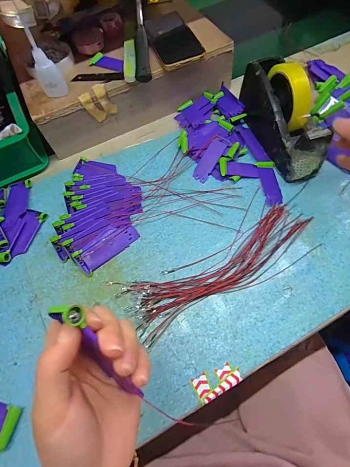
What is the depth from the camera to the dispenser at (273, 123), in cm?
42.0
